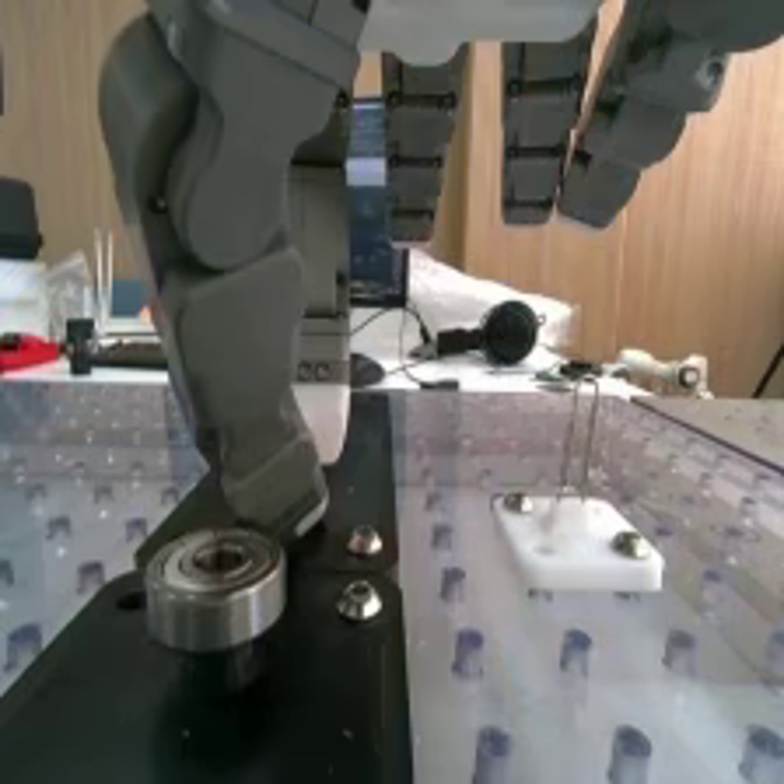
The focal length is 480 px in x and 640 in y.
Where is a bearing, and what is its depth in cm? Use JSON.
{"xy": [215, 593], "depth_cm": 7.8}
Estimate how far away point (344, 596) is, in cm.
10.7
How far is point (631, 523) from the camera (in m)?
0.169
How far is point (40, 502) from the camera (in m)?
0.170
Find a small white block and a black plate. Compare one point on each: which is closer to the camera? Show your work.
Small white block: at (575, 547), depth ~ 13.6 cm
Black plate: at (351, 701), depth ~ 8.2 cm
Depths: 8.2 < 13.6
Closer to the camera: black plate
